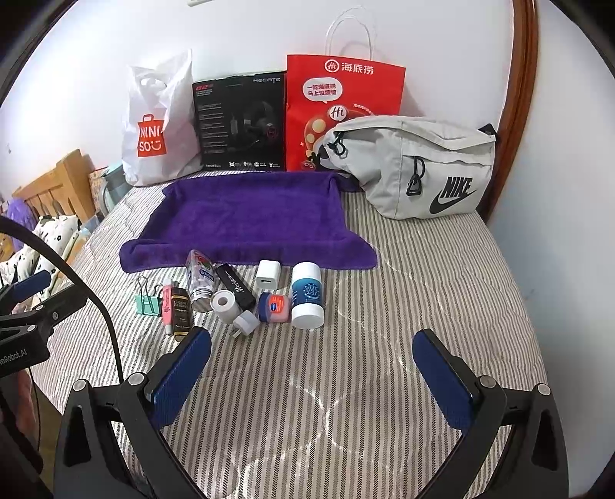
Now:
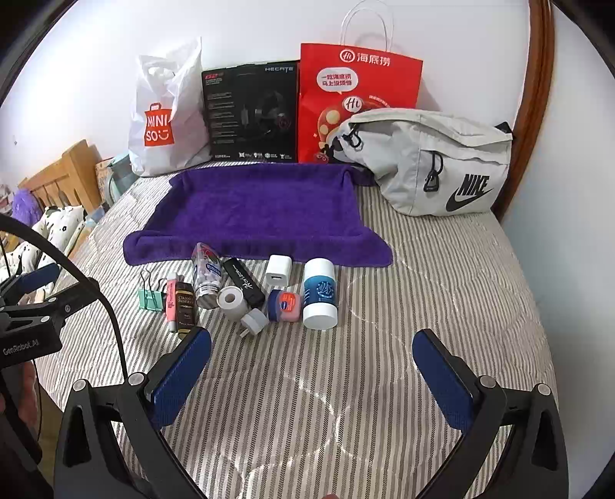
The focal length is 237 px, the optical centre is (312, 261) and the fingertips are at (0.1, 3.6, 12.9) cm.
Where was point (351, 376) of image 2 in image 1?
[338, 372]
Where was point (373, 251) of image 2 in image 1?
[358, 254]
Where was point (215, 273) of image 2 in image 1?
[208, 278]
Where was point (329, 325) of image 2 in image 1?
[317, 325]
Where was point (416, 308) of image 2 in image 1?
[401, 307]
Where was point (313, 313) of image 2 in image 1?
[300, 313]
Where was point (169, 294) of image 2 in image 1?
[165, 299]
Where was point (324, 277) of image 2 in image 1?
[310, 279]
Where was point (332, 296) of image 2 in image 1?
[318, 297]
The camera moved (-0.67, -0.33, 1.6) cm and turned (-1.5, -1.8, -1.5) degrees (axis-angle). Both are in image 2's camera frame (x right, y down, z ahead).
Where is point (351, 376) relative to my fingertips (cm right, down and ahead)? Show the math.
Match in image 1: (338, 372)
Lens distortion: too large to triangulate
Depth ≈ 21.4 cm
Right of the camera ≈ 3.9 cm
Down from the camera ≈ 11.5 cm
From the fingertips = (right, down, depth) − fingertips = (3.9, 11.5, 21.4) − (0.1, 3.6, 12.9) = (3.8, 7.9, 8.5) cm
If I closed now, would that point be between the fingertips? no
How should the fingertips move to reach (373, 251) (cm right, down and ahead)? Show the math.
Match in image 1: (358, 254)
Lens distortion: small
With the camera's turn undone = (358, 254) rotated by (1.5, 1.8, 1.5) degrees = (366, 249)
Shift in x = 366 − 373 = -7 px, too small to triangulate
Depth ≈ 30.1 cm
Right of the camera ≈ 7.9 cm
Down from the camera ≈ -1.3 cm
From the fingertips = (right, down, depth) − fingertips = (7.9, -1.3, 30.1) − (0.1, 3.6, 12.9) = (7.8, -4.9, 17.2) cm
If I closed now, would that point be between the fingertips? no
